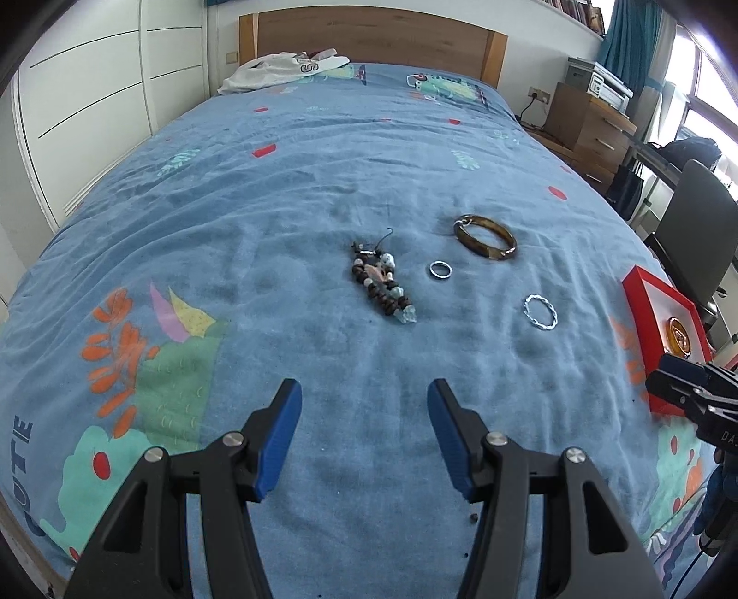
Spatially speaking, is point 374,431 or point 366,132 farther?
point 366,132

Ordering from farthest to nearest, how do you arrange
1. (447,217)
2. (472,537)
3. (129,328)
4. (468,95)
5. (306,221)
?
(468,95)
(447,217)
(306,221)
(129,328)
(472,537)

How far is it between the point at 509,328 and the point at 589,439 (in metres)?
0.13

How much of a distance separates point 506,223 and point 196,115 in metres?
0.98

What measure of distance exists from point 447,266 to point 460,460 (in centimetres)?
20.7

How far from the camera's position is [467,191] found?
1.148ft

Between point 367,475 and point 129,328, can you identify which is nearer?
point 367,475

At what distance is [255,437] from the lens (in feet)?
0.26

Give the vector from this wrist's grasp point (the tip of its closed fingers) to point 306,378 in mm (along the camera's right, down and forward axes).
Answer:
(-40, 12, 57)

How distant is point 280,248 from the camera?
254mm

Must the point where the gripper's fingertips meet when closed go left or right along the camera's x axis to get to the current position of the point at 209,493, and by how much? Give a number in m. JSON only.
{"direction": "left", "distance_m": 0.039}

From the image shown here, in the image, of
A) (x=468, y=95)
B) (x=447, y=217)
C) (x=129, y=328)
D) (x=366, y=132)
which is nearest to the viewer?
(x=129, y=328)

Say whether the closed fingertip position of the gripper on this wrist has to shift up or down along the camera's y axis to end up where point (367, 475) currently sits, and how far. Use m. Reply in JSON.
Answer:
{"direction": "down", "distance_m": 0.067}

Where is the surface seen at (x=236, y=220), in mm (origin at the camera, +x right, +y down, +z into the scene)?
(-135, -95, 265)

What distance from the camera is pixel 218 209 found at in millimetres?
281

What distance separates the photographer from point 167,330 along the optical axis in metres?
0.19

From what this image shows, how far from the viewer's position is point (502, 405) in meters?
0.18

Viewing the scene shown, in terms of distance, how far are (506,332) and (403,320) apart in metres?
0.09

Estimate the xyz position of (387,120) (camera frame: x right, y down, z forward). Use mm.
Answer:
(51, -431, 540)

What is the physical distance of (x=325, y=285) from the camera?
0.769 feet

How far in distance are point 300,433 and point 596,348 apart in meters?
0.28

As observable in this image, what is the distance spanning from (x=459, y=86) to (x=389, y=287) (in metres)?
1.32

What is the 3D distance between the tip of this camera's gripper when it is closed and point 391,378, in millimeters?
65

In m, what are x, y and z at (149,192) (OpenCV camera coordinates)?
(-0.335, -0.184, 0.317)

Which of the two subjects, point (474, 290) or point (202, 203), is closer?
point (474, 290)

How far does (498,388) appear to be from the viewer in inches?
7.44

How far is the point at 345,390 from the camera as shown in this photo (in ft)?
0.61
